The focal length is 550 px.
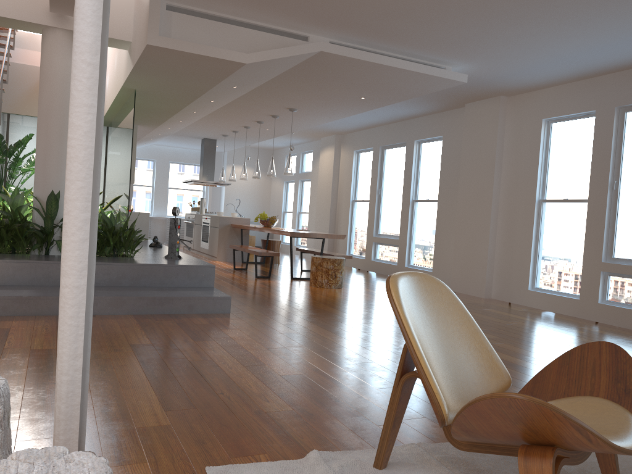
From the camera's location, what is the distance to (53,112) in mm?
5330

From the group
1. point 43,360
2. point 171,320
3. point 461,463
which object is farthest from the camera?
point 171,320

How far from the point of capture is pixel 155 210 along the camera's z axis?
1434 centimetres

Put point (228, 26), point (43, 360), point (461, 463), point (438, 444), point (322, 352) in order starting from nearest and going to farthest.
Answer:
point (461, 463)
point (438, 444)
point (43, 360)
point (322, 352)
point (228, 26)

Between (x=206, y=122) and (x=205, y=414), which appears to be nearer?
(x=205, y=414)

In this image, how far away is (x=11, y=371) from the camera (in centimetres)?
285

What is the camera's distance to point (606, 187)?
19.5 ft

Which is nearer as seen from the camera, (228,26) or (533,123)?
(228,26)

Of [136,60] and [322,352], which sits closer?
[322,352]

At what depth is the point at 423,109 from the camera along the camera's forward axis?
27.7 feet

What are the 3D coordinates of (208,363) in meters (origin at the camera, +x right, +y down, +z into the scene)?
(-0.64, 0.75, 3.27)

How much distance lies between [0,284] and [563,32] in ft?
17.6

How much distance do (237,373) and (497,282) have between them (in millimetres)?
5090

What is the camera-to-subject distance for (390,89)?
21.7 feet

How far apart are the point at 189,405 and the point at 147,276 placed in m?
2.86

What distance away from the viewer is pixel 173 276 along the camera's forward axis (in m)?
5.29

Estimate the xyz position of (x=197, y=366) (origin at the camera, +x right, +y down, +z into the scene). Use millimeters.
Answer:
(-692, 753, 3188)

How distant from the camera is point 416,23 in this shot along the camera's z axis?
16.0 ft

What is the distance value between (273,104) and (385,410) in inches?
239

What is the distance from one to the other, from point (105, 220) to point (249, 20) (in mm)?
2496

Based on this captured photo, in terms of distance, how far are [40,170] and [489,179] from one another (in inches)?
213

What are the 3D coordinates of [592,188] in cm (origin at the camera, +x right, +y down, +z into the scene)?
(307, -54, 609)

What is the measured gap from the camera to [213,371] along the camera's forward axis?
122 inches
